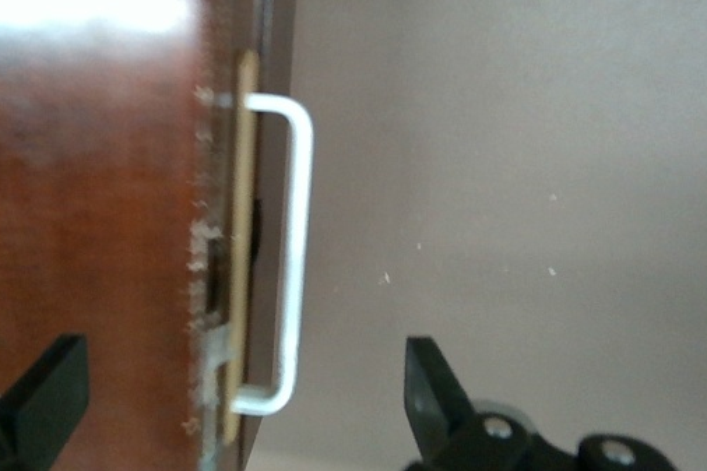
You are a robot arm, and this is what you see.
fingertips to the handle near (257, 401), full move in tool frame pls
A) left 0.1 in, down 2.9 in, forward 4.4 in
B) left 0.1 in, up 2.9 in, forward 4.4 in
A)
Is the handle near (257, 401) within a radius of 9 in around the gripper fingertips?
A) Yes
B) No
A)
